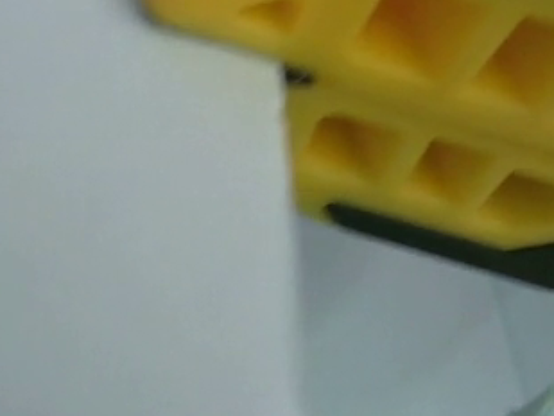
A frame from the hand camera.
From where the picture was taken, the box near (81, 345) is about 5.0 centimetres away.
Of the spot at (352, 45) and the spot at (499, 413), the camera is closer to the spot at (352, 45).
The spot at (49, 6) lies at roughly 7.2 centimetres from the camera.
